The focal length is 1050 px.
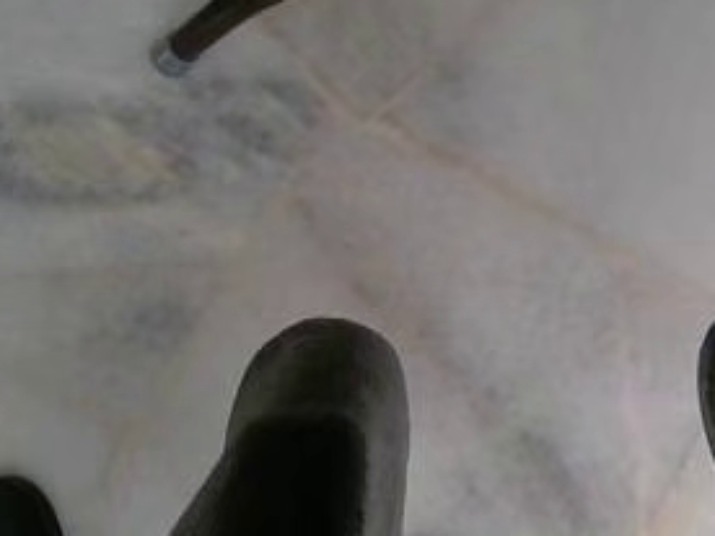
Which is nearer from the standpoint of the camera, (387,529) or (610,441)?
(387,529)

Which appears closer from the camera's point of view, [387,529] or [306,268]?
[387,529]

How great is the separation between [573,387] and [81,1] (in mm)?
412

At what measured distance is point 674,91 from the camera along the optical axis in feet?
2.101

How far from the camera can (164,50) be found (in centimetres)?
68.3

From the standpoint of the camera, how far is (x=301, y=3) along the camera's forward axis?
0.685 meters

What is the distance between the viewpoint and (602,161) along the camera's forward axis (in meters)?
0.642

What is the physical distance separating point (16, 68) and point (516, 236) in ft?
1.157

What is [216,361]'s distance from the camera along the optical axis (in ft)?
2.181

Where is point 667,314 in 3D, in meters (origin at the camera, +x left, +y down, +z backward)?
(-0.190, 0.029, -0.624)

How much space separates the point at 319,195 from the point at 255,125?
6.4cm

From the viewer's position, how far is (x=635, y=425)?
24.36 inches

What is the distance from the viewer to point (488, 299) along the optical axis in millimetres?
643

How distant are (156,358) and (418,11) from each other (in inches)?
10.98

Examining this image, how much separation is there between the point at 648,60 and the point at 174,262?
0.328 metres

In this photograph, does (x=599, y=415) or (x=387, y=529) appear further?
(x=599, y=415)

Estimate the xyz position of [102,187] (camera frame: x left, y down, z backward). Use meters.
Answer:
(0.166, -0.052, -0.692)

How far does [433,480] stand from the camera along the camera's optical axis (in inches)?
24.98

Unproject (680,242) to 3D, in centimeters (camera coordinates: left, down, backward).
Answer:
(-19.9, -1.6, -62.9)

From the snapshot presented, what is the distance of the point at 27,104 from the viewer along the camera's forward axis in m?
0.708

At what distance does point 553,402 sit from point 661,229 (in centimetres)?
12.7
